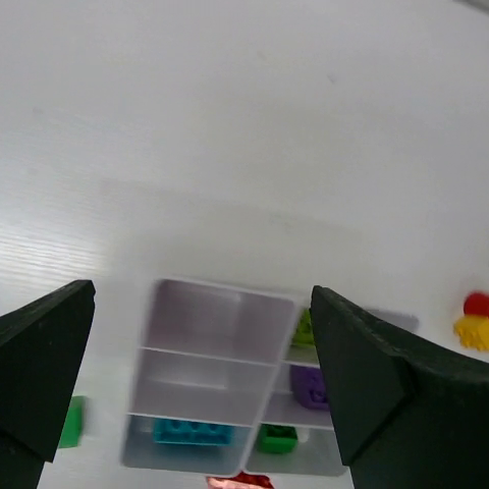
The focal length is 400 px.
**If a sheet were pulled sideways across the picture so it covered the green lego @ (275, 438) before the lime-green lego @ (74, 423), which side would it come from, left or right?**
right

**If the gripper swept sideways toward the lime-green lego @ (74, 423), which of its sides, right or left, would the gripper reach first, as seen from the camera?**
right

